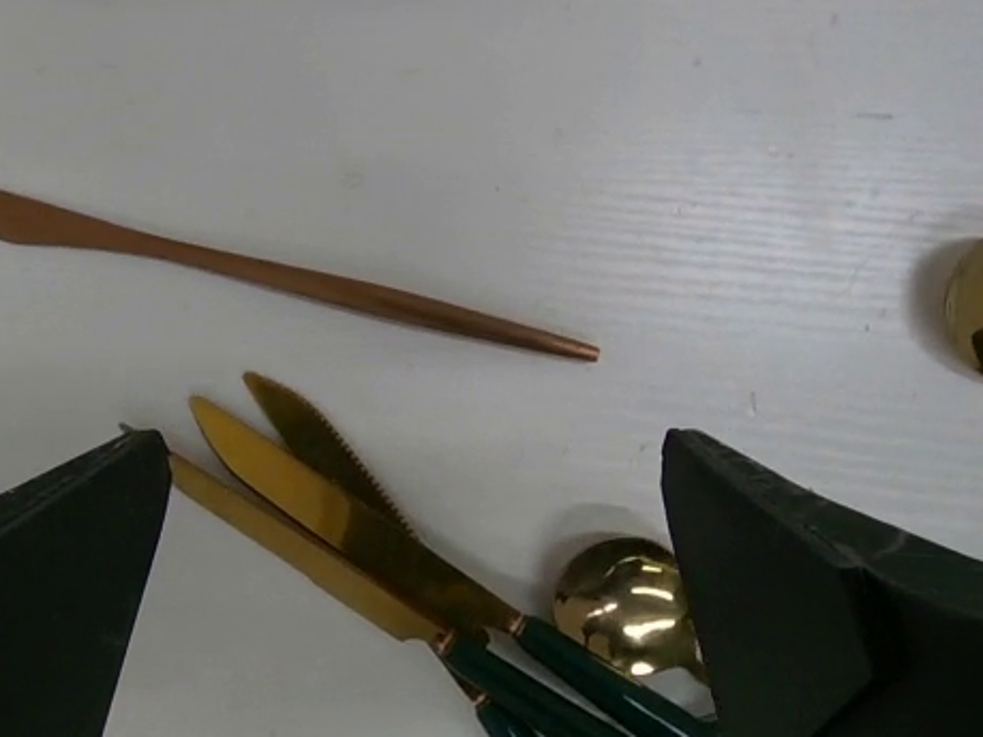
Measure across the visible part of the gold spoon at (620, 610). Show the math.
Actual size ≈ 3.7 cm
Endpoints: (603, 543), (637, 676)
Apparent size = √((637 − 603)² + (676 − 543)²) = 137 px
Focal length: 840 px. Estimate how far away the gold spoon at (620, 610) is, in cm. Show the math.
Distance from the camera = focal length × actual size / apparent size = 840 × 3.7 / 137 = 22.7 cm
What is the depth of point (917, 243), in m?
0.235
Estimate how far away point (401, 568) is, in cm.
23.9
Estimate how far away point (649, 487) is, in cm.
24.2
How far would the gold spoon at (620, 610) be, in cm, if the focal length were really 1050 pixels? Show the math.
Distance from the camera = focal length × actual size / apparent size = 1050 × 3.7 / 137 = 28.4 cm
